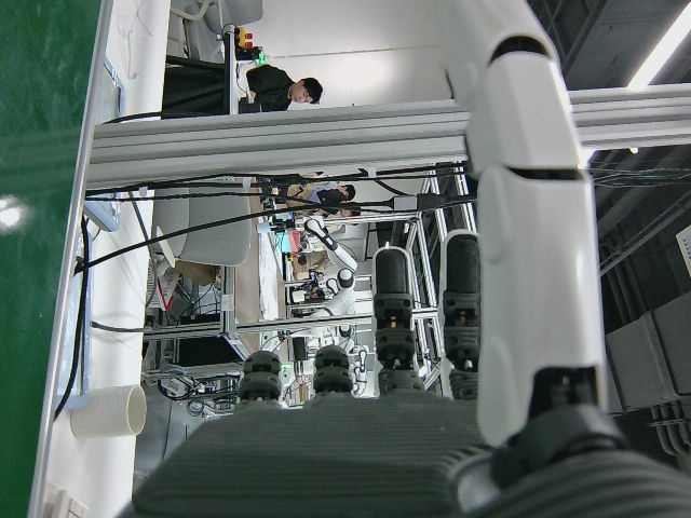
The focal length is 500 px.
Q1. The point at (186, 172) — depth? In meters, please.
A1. That's 0.516 m.

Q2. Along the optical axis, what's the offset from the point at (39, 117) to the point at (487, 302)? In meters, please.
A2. About -0.183 m.

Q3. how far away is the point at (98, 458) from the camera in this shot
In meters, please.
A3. Looks like 0.864 m.

